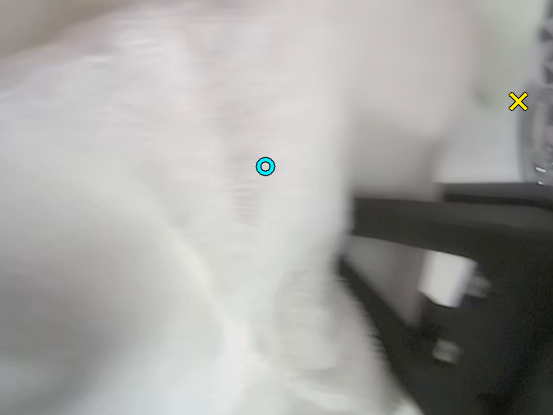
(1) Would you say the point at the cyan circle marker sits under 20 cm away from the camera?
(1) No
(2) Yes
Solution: (2)
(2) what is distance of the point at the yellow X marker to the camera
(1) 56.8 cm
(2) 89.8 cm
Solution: (1)
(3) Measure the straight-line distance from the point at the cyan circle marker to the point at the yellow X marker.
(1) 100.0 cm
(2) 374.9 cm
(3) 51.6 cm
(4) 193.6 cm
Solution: (3)
